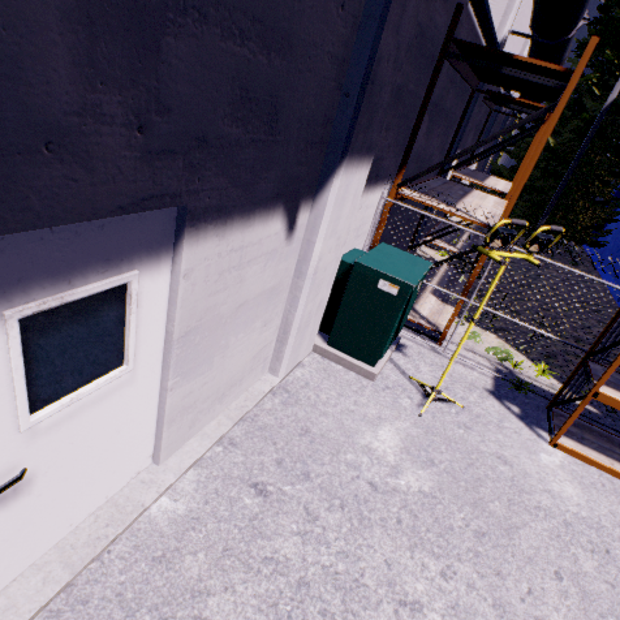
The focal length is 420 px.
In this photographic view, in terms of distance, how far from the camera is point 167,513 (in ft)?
11.5

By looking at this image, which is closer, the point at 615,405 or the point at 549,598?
the point at 549,598

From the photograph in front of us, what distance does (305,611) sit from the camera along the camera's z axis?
10.1ft

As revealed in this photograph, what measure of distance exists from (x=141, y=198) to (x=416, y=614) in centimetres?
374

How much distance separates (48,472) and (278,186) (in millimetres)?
2739

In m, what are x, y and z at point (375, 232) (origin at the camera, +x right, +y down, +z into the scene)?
(1.12, -1.29, 7.20)

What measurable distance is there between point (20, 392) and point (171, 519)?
1896 mm

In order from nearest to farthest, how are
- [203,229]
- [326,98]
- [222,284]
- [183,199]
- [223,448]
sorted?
[183,199] < [203,229] < [222,284] < [326,98] < [223,448]

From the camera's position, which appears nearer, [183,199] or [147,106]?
[147,106]

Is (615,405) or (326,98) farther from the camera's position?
(615,405)

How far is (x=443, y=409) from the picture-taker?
233 inches

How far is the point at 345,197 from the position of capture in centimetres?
473

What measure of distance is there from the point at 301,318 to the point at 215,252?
2093 mm

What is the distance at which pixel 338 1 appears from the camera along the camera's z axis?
3343mm

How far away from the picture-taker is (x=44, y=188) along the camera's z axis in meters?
1.84

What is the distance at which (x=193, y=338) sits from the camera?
11.3 ft

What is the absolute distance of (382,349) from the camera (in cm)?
595

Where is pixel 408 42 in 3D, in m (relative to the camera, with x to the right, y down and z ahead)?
(1.00, -2.70, 4.45)

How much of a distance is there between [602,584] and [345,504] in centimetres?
274

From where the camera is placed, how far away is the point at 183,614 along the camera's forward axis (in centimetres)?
287

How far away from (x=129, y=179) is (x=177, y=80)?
57 cm

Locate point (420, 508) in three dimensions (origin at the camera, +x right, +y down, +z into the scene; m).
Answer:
(1.16, 2.11, 4.24)

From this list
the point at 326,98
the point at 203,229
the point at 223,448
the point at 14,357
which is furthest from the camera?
the point at 223,448
